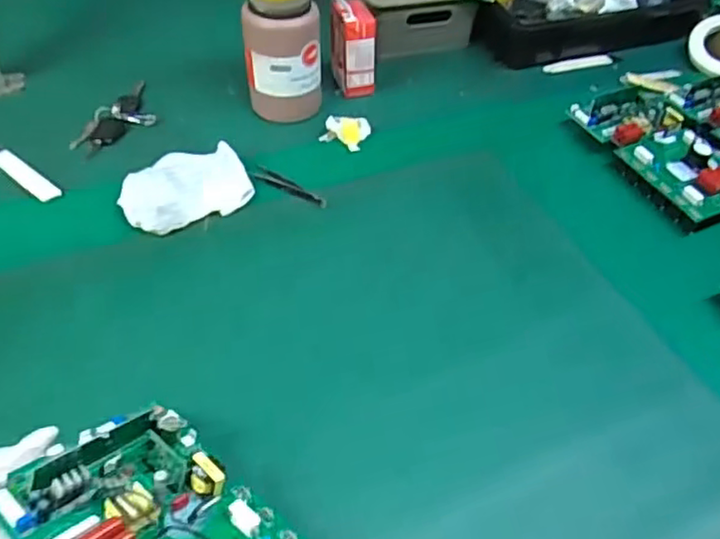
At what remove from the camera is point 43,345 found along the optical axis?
1.856 feet

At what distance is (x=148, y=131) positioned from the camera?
2.558ft

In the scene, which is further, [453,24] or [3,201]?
[453,24]

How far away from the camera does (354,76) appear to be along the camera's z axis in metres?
0.810

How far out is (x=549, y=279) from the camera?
60.1cm

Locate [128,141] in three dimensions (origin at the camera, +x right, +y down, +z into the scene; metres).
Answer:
(-0.271, -0.151, 0.766)

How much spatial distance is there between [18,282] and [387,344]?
33.8 cm

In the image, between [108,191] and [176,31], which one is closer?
[108,191]

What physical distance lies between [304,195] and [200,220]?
0.111 m

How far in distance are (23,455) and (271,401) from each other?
0.599ft

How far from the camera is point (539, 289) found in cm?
59.5

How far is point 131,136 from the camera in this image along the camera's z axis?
0.771 metres

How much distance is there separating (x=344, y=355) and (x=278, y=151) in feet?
0.975

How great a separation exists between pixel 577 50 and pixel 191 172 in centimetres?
57.8

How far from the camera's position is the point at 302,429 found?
1.791ft

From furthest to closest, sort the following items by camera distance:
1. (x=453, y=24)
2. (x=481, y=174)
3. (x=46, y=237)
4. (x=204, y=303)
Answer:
(x=453, y=24)
(x=481, y=174)
(x=46, y=237)
(x=204, y=303)

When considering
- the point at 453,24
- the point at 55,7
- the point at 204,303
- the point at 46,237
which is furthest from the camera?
the point at 55,7

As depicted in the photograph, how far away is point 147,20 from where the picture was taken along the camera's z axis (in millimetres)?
984

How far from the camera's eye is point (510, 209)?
26.48 inches

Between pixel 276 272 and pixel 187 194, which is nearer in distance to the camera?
pixel 276 272

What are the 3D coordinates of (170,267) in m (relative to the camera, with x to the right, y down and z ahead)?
(-0.175, -0.004, 0.613)

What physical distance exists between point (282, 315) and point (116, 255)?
0.175m

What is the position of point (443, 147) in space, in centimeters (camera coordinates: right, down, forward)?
(10.1, -14.7, 75.4)
